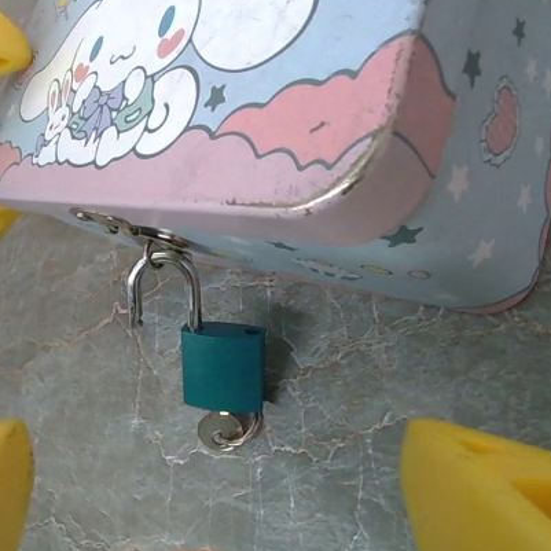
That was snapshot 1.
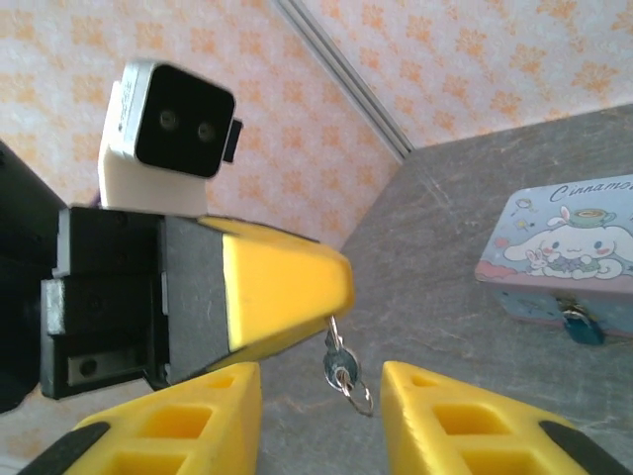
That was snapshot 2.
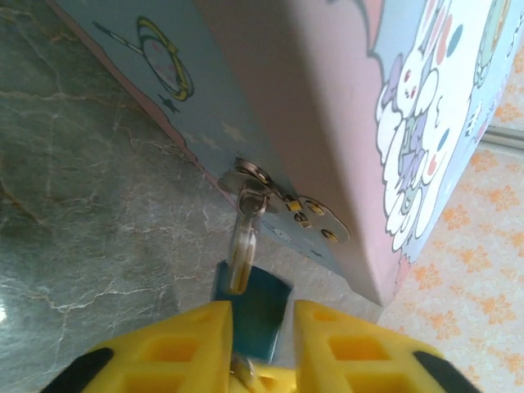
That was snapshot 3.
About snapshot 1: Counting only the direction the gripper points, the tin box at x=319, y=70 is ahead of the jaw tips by 1.8 cm.
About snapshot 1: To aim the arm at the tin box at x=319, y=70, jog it 1.6 cm to the right and 6.0 cm up.
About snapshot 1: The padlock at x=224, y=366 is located 5.5 cm from the end effector's fingertips.
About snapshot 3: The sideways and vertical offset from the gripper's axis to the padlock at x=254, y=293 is 0.2 cm to the left and 0.5 cm up.
